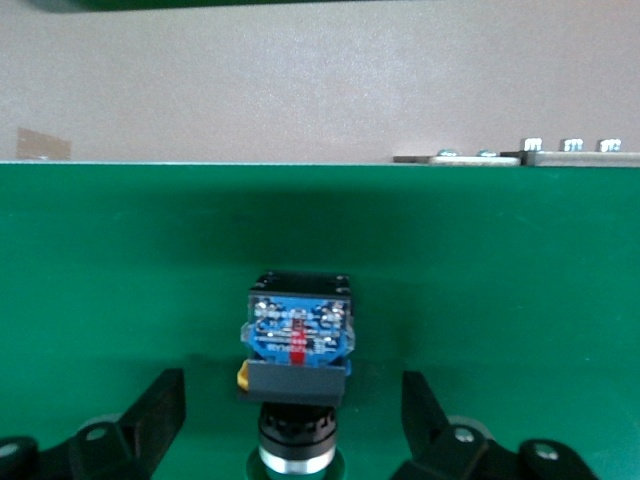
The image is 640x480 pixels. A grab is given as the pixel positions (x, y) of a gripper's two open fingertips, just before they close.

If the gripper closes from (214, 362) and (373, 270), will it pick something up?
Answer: Yes

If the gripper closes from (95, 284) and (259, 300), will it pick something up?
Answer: No

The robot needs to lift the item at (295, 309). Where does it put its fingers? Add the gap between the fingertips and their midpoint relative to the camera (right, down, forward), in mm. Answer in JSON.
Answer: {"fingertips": [[216, 320], [381, 329]], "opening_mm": 61, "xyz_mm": [-9, 31, 143]}

